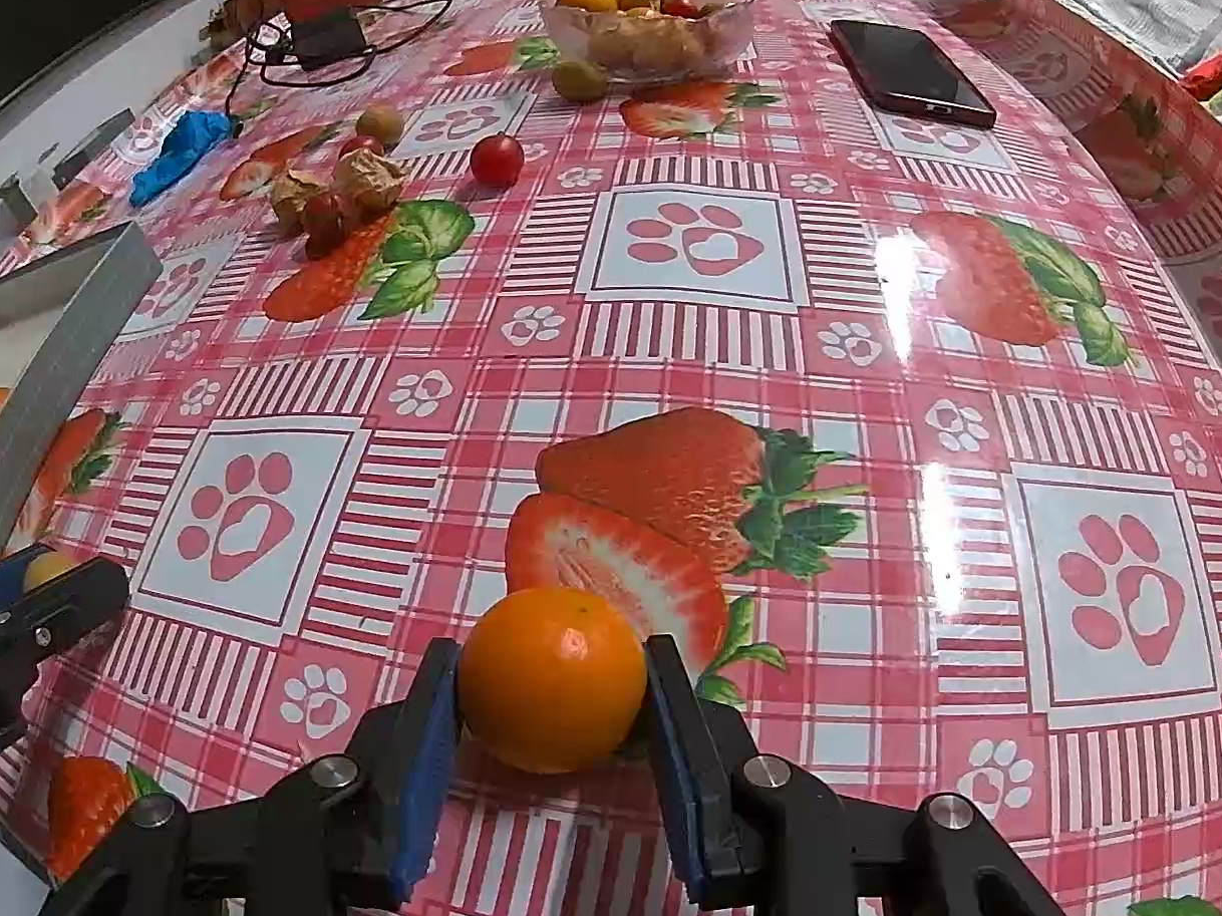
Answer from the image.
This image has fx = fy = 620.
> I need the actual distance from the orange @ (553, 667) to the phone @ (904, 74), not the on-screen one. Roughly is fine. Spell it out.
three hundred sixty-seven millimetres
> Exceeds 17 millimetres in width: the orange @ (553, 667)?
yep
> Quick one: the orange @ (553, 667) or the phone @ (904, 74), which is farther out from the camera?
the phone
